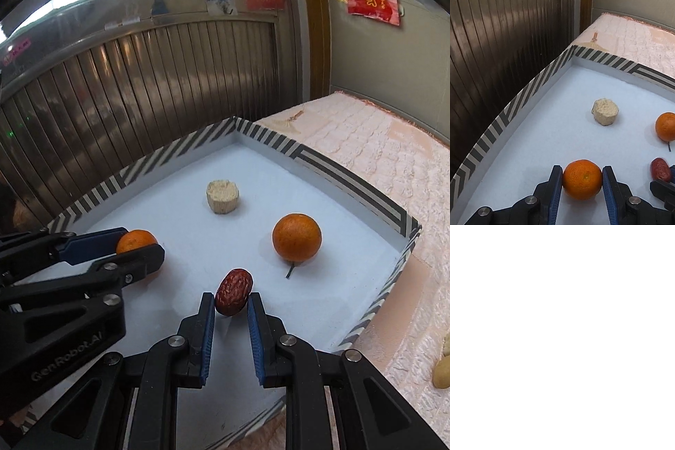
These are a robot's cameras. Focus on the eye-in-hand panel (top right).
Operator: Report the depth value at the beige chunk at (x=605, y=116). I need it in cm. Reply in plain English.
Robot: I'd say 16.1 centimetres.
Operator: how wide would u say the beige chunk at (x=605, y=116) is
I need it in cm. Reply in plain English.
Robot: Just about 2.8 centimetres.
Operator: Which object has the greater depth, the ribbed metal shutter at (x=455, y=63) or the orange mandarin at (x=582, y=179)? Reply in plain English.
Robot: The ribbed metal shutter, it's more distant.
